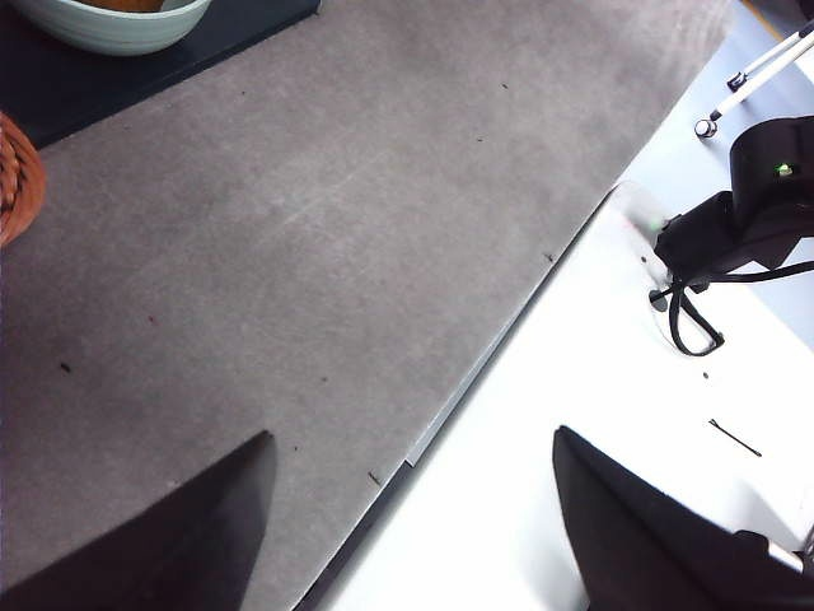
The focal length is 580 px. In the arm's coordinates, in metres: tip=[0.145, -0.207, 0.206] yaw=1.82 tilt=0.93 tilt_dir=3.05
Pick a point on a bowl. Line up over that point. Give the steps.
Bowl: pixel (99, 31)
Where the gripper would land: (260, 543)
Error right in the picture ≈ -0.118 m
Error up in the picture ≈ 0.225 m
Picture right, in the arm's axes = (cos(yaw), sin(yaw)) = (cos(1.82), sin(1.82)) = (-0.247, 0.969)
Picture up, in the arm's axes = (-sin(yaw), cos(yaw)) = (-0.969, -0.247)
Move = error right * picture right + error up * picture up = -0.118 * (-0.247, 0.969) + 0.225 * (-0.969, -0.247) = (-0.189, -0.170) m
New position = tip + move = (0.145, -0.207) + (-0.189, -0.170) = (-0.044, -0.377) m
Length of the move = sqrt((-0.189)^2 + (-0.170)^2) = 0.254 m
Already lined up (within 0.02 m)? 0.254 >= 0.02, so no
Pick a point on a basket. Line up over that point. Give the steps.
Basket: pixel (20, 166)
Where the gripper would land: (260, 543)
Error right in the picture ≈ -0.123 m
Error up in the picture ≈ 0.126 m
Picture right, in the arm's axes = (cos(yaw), sin(yaw)) = (cos(1.82), sin(1.82)) = (-0.247, 0.969)
Picture up, in the arm's axes = (-sin(yaw), cos(yaw)) = (-0.969, -0.247)
Move = error right * picture right + error up * picture up = -0.123 * (-0.247, 0.969) + 0.126 * (-0.969, -0.247) = (-0.092, -0.150) m
New position = tip + move = (0.145, -0.207) + (-0.092, -0.150) = (0.053, -0.357) m
Length of the move = sqrt((-0.092)^2 + (-0.150)^2) = 0.176 m
Already lined up (within 0.02 m)? 0.176 >= 0.02, so no
